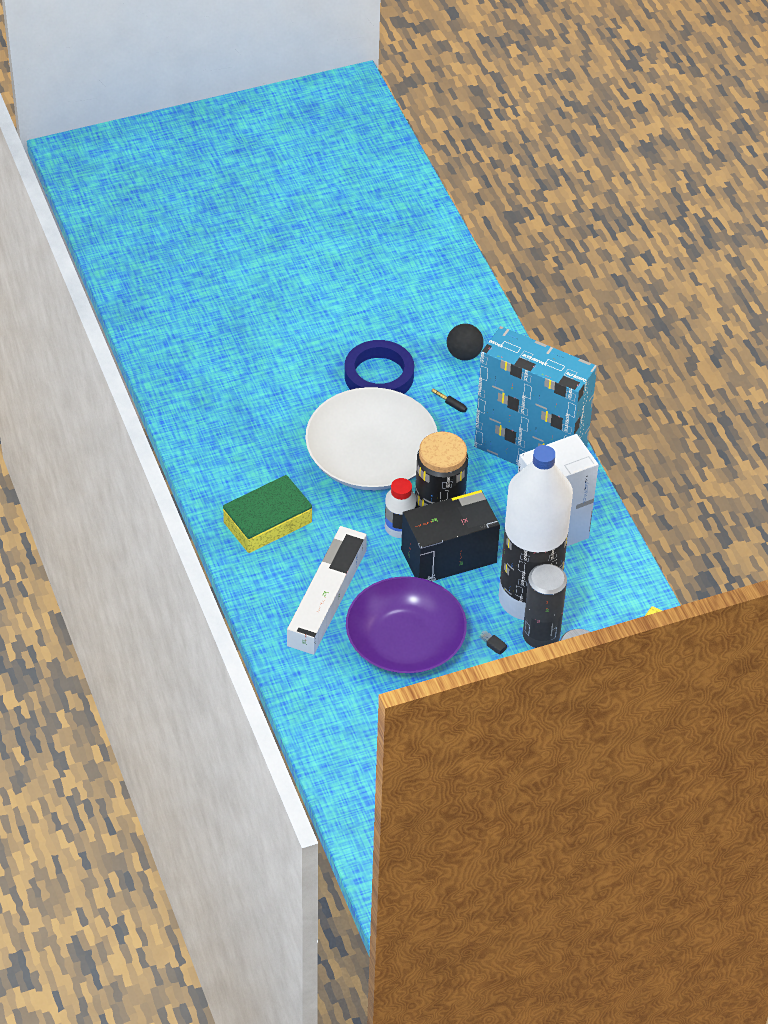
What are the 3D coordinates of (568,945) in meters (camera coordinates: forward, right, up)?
(3.445, 0.244, -0.574)

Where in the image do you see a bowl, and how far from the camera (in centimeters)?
(368,437), 389.5 centimeters

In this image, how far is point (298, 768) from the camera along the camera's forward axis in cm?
351.7

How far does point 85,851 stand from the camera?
4.34m

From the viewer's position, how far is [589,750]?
308.9 cm

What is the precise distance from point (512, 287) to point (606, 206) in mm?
312

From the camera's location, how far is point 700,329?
5143 millimetres

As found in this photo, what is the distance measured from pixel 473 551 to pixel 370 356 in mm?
440

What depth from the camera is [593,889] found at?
3.35 meters

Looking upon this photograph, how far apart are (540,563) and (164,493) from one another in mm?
558

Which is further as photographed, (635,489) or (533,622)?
(635,489)

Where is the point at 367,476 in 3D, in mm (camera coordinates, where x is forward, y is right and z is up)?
(3846, -24, 52)

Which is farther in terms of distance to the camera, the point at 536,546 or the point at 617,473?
the point at 617,473

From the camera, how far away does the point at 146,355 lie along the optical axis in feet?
13.11

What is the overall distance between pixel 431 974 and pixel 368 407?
93.4cm

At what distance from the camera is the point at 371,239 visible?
13.682 feet

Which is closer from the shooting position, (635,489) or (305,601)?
(305,601)

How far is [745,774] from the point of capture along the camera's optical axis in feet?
10.74
